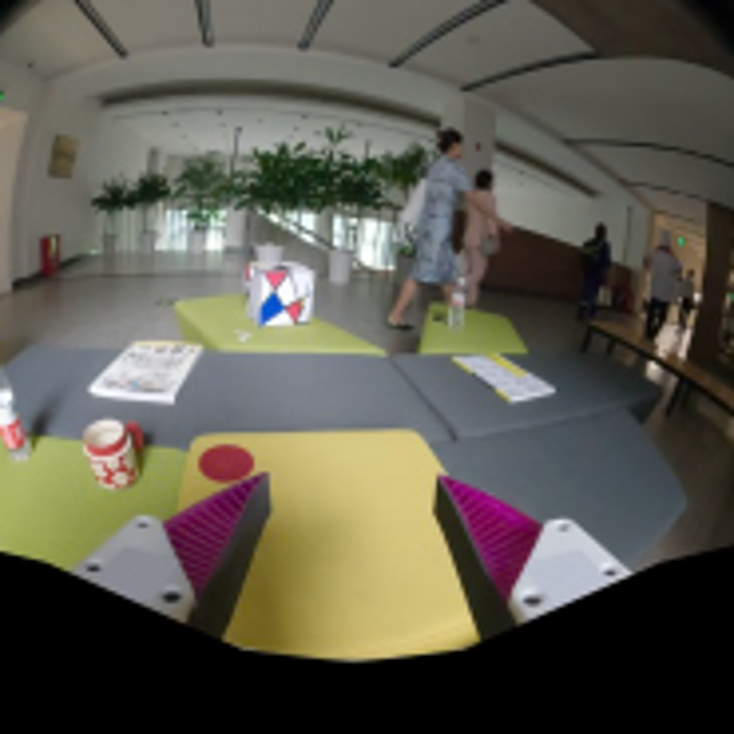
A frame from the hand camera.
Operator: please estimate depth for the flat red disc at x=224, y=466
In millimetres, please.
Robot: 498
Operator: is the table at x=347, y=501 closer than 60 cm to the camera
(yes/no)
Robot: Yes.
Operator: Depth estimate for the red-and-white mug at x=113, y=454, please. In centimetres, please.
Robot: 41.0
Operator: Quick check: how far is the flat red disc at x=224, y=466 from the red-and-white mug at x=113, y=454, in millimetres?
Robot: 184
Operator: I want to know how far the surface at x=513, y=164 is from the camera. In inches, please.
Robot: 258.7
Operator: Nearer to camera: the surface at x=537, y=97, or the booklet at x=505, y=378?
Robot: booklet at x=505, y=378
